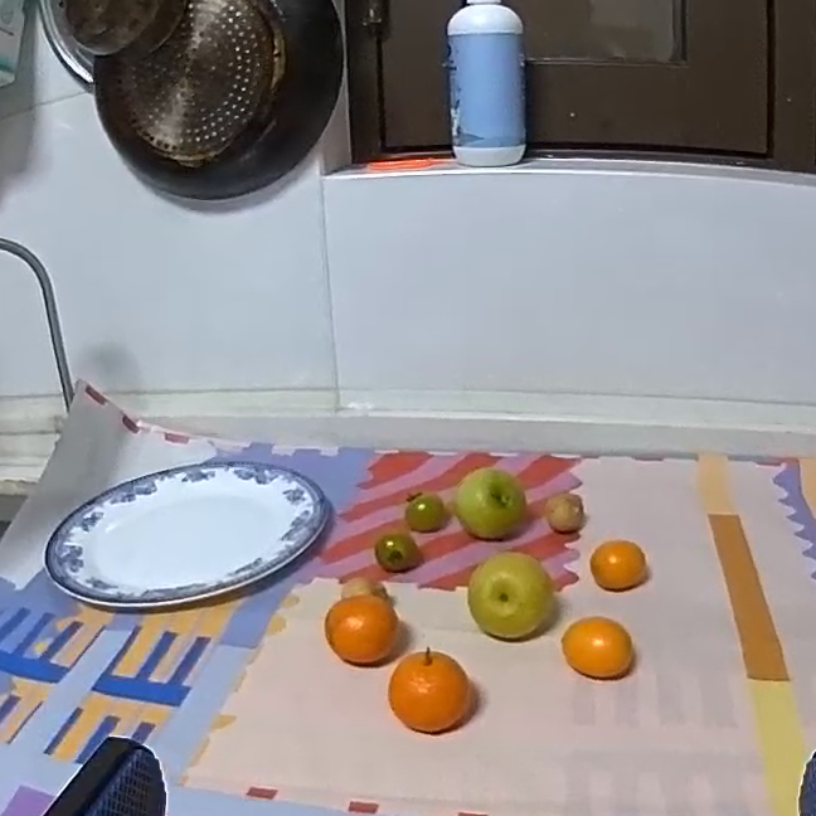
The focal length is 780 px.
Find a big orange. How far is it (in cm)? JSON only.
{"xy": [425, 689], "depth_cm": 36.8}
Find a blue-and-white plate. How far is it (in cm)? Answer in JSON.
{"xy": [180, 535], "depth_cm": 55.7}
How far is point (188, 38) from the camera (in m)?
0.488
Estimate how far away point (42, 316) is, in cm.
66.9
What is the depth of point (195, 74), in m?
0.503
